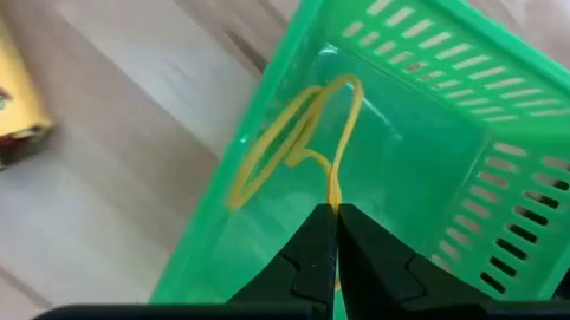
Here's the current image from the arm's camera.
**Give me the depth of the spot at pixel (183, 117).
A: 28.5 inches
B: 13.3 inches
C: 6.2 inches
D: 2.9 inches**
C

**distance from camera to the green bin near (486, 175)?
A: 9.8 inches
B: 6.2 inches**
B

**distance from the spot at pixel (449, 168) to the green bin near (486, 175)?
A: 1.2 inches
B: 0.6 inches**
B

**Find out if the spot at pixel (418, 41) is farther than 3.8 inches from the camera
A: Yes
B: No**
A

